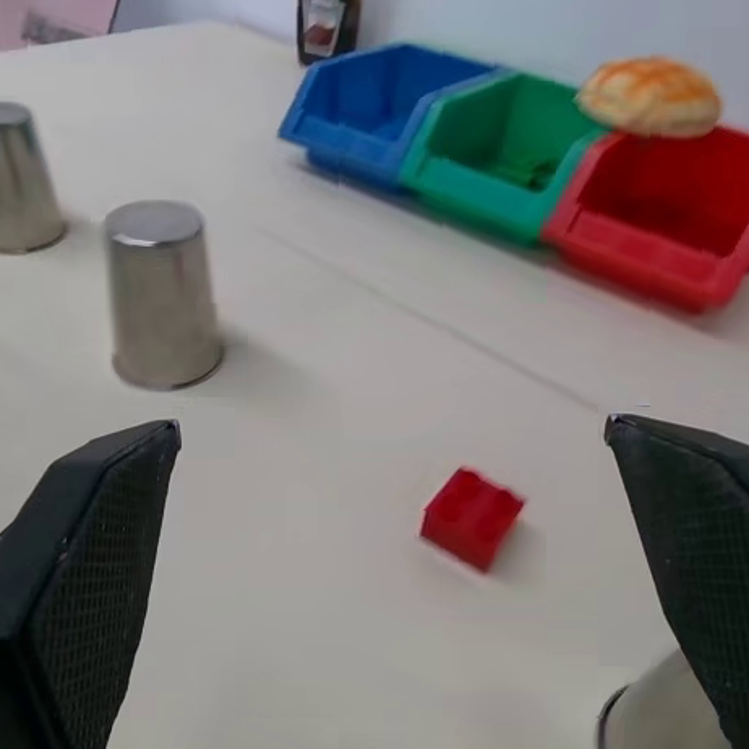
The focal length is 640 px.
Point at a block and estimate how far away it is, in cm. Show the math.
Pixel: (472, 516)
Opposite edges: (435, 496), (506, 537)
Apparent span = sqrt((506 - 435)^2 + (537 - 496)^2) = 82 px
Physical span ≈ 3.1 cm
Depth = focal length * physical span / apparent span = 640 * 3.1 / 82 = 24.2 cm
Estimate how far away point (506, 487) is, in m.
0.29
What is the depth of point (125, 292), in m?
0.29
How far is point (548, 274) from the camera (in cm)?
42.7
